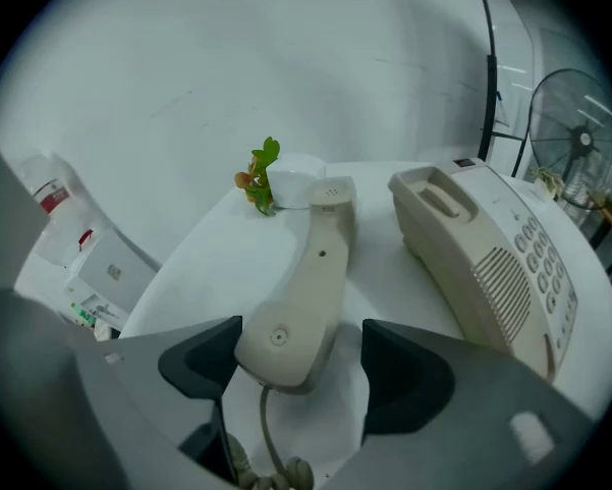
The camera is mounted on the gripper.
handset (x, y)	column 313, row 278
